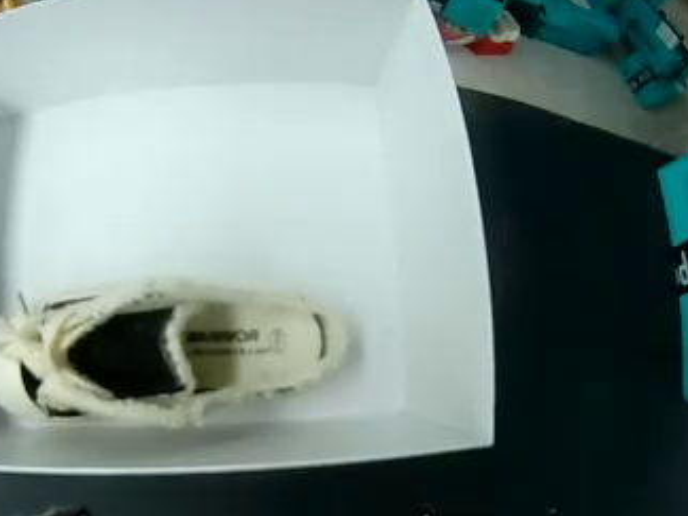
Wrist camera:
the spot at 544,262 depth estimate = 0.403 m
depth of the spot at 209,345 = 0.299 m
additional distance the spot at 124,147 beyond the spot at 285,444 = 0.109 m
